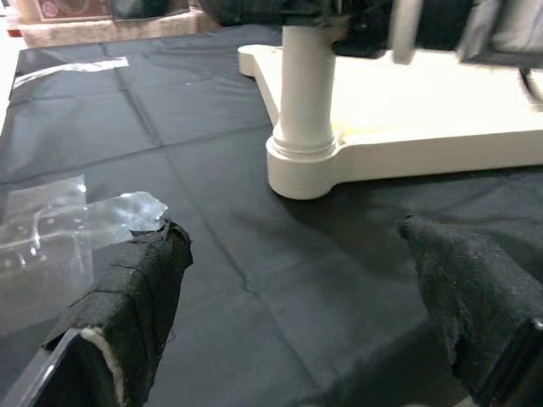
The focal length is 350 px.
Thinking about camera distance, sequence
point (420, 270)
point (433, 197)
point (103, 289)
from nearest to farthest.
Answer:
point (103, 289) < point (420, 270) < point (433, 197)

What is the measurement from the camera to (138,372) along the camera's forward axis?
0.231ft

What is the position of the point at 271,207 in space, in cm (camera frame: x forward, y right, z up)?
(24.9, 0.0, -0.1)

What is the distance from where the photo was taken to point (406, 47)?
17.3 cm

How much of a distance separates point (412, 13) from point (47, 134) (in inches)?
14.18

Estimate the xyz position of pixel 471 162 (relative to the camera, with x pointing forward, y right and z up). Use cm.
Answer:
(28.1, 16.4, 3.6)

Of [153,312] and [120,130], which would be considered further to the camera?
[120,130]

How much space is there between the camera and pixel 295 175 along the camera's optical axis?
0.245 metres

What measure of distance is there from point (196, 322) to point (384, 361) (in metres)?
0.093

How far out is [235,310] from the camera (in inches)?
7.07

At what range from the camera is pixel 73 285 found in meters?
0.194

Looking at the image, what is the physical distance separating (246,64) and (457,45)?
385 millimetres

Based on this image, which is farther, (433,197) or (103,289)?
(433,197)

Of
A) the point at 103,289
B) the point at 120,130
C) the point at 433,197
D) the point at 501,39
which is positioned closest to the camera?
the point at 103,289

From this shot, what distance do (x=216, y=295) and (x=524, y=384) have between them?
148 mm

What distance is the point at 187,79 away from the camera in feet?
1.675

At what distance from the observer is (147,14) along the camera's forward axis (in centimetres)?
104.4

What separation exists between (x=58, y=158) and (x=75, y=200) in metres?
0.081

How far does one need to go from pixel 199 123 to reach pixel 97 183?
13.4 cm

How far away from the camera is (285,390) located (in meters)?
0.148

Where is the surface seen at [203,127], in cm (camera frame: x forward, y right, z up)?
(36.4, -7.3, 8.2)

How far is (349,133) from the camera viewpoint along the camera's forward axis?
0.900 ft

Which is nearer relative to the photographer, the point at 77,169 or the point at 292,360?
the point at 292,360
